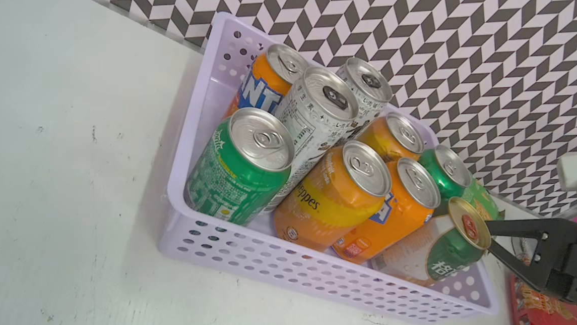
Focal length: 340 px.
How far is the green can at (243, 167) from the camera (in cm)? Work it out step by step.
Real size ≈ 6.4 cm
Endpoints: (206, 147), (280, 187)
Size in pixels = √((280 - 206)² + (187 - 147)²) = 84 px
Depth = focal length · real size / size in pixels = 340 · 6.4 / 84 = 25.9 cm
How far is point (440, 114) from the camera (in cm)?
55.9
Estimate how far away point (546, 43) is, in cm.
47.2
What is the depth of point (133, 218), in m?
0.292
